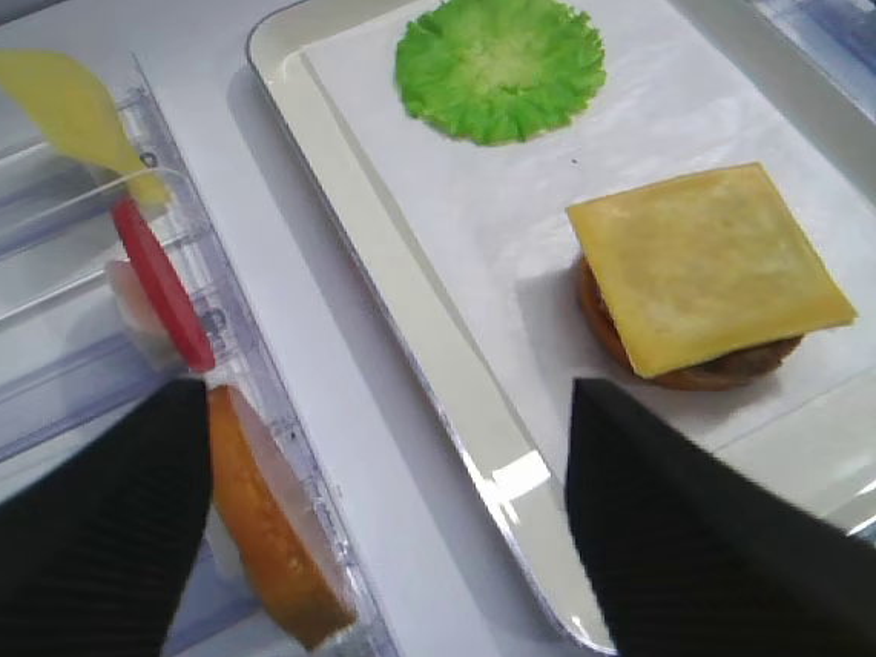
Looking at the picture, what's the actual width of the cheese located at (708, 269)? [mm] 88 millimetres wide.
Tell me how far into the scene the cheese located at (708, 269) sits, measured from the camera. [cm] About 30.5 centimetres from the camera.
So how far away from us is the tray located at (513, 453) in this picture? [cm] I'd say 31.4 centimetres.
